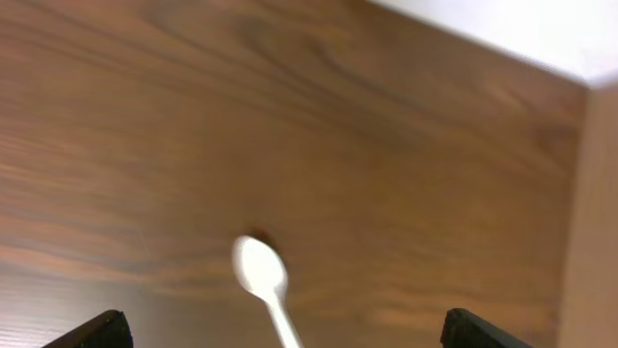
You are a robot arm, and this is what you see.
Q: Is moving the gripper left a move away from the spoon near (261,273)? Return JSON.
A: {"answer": false}
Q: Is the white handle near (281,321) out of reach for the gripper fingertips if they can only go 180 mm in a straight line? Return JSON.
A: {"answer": true}
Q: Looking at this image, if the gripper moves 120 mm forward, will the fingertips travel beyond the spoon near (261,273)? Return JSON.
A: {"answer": false}
